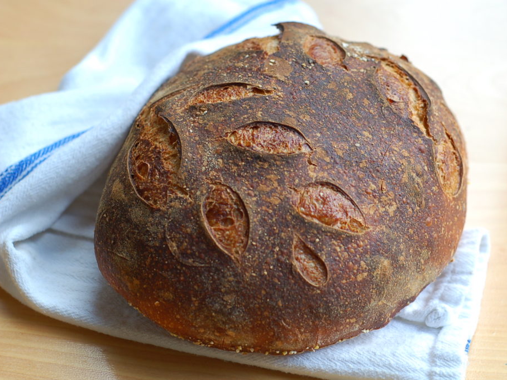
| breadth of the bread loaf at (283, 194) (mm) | 240 |
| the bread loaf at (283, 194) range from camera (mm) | 526 |
